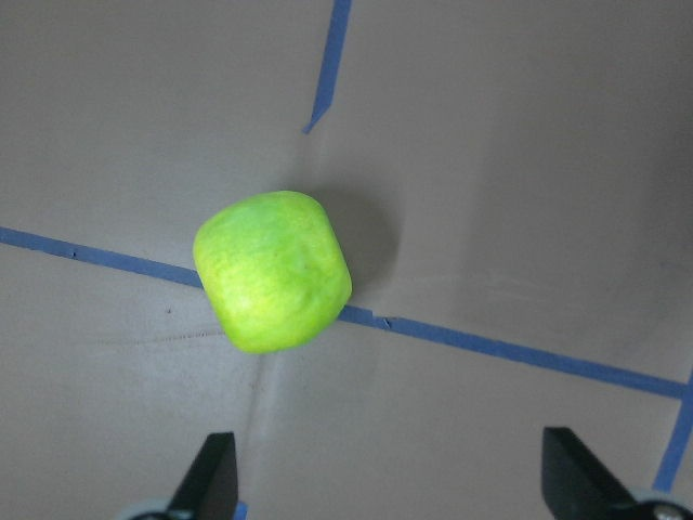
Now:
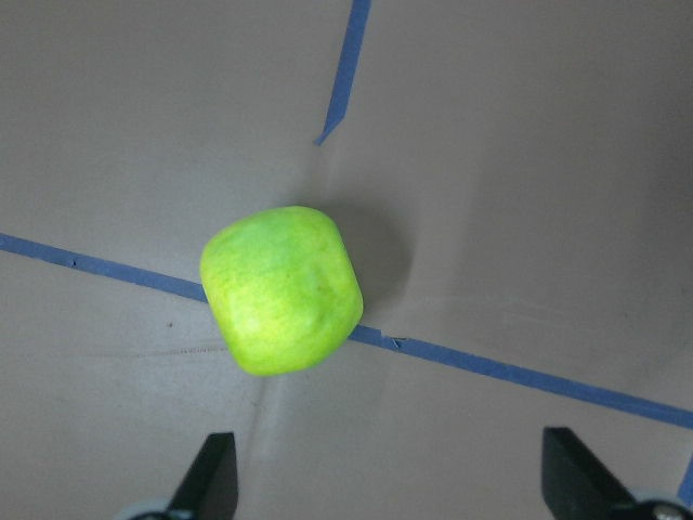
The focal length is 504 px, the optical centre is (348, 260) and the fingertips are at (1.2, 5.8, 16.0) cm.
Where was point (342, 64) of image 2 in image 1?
[327, 55]
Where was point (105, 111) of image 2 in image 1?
[98, 106]
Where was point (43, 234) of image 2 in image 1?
[44, 227]
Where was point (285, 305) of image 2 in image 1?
[274, 283]
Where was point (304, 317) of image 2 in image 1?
[293, 294]
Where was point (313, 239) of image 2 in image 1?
[300, 220]
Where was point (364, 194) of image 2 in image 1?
[351, 179]
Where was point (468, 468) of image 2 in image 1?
[461, 442]
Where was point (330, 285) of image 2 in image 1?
[317, 263]
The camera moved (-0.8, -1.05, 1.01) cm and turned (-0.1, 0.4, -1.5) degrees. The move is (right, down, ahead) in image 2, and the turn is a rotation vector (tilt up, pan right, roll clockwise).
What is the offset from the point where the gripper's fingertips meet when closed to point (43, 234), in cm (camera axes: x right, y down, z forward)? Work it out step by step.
Same point in image 1: (44, 227)
Lens distortion: small
Without the rotation = (44, 227) rotated by (0.1, -0.4, 1.5) degrees = (40, 218)
Disparity in y = 218 - 234 = -16 px
Pixels from centre = 218 - 260 = -42 px
Depth = (focal length · move down - pixels from centre · move ahead) / disparity = (504 · (-1.05) - (-42) · 1.01) / (-16) = (-529.2 - (-42.42)) / (-16) = -486.78 / (-16) = 30.4 cm
Right of the camera = (x - centre x) · depth / focal length = (43 - 348) · 30.4 / 504 = -18.4 cm
Down from the camera = (y - centre y) · depth / focal length = (234 - 260) · 30.4 / 504 = -1.6 cm
From the fingertips = (right, down, depth) - fingertips = (-18.4, -1.6, 30.4) - (1.2, 5.8, 16.0) = (-19.6, -7.4, 14.4) cm
If I closed now, would that point be between the fingertips? no
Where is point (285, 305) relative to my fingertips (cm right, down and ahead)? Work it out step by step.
Same point in image 1: (274, 283)
Lens distortion: small
Without the rotation = (274, 283) rotated by (0.1, -0.4, 1.5) degrees = (270, 280)
Disparity in y = 280 - 305 = -25 px
Pixels from centre = 280 - 260 = 20 px
Depth = (focal length · move down - pixels from centre · move ahead) / disparity = (504 · (-1.05) - 20 · 1.01) / (-25) = (-529.2 - 20.2) / (-25) = -549.4 / (-25) = 22.0 cm
Right of the camera = (x - centre x) · depth / focal length = (285 - 348) · 22.0 / 504 = -2.8 cm
Down from the camera = (y - centre y) · depth / focal length = (305 - 260) · 22.0 / 504 = 2.0 cm
From the fingertips = (right, down, depth) - fingertips = (-2.8, 2.0, 22.0) - (1.2, 5.8, 16.0) = (-4.0, -3.8, 6.0) cm
If I closed now, would that point be between the fingertips? no
